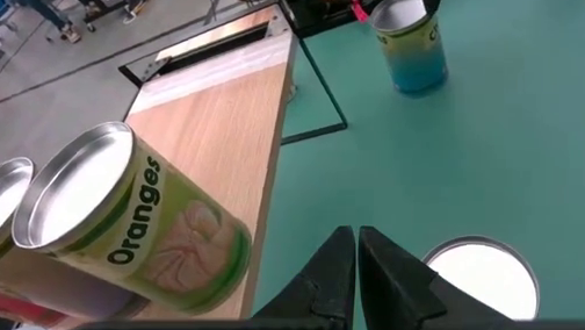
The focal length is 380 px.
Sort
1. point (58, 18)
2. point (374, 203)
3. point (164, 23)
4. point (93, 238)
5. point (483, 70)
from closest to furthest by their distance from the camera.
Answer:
point (93, 238), point (374, 203), point (483, 70), point (164, 23), point (58, 18)

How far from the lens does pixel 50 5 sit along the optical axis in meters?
4.721

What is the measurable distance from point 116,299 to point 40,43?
592.1 cm

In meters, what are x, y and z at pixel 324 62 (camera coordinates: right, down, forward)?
(0.048, -0.151, 0.556)

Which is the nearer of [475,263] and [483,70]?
[475,263]

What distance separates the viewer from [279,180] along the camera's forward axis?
46.2 cm

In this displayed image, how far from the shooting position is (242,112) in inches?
12.68

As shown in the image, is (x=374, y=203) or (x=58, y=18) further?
(x=58, y=18)

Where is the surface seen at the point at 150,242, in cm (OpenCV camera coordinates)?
(-6.4, 3.5, 17.4)

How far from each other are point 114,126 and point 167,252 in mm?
65

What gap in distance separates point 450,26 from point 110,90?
10.533ft

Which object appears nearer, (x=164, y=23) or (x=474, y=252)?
(x=474, y=252)

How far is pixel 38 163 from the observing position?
297.7 centimetres

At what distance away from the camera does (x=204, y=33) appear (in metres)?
0.790

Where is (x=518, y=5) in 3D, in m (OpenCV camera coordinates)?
(0.277, -0.196, 0.444)

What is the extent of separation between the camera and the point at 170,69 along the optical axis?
2.544ft

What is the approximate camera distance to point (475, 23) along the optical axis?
46.0 centimetres

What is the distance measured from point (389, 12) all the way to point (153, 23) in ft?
12.165

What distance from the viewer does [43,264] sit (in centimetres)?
19.9

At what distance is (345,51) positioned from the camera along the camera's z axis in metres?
0.549

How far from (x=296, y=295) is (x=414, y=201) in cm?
31.7

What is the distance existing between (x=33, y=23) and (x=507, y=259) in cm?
669.9

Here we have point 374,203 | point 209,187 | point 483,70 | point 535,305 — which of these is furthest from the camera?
point 483,70
